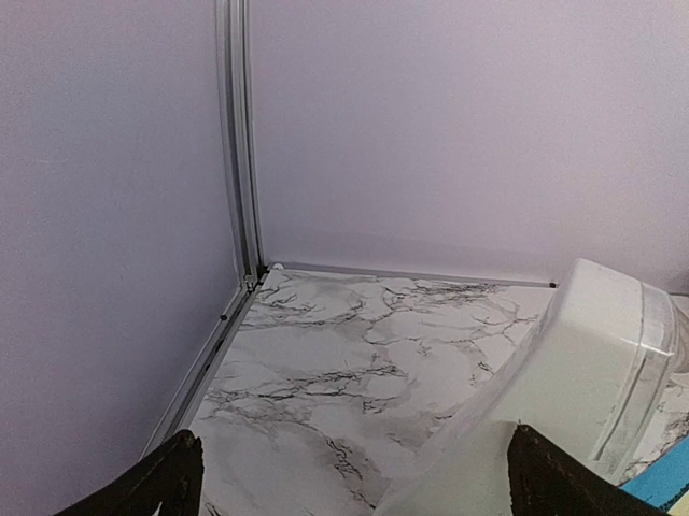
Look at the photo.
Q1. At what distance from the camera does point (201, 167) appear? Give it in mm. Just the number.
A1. 364

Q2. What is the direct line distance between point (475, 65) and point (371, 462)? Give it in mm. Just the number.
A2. 408

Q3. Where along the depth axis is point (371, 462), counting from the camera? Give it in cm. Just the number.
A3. 24.0

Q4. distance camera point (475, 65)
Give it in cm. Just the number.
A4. 35.2

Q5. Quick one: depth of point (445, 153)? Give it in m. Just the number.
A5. 0.408

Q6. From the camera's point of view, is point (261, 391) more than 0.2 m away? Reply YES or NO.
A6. YES

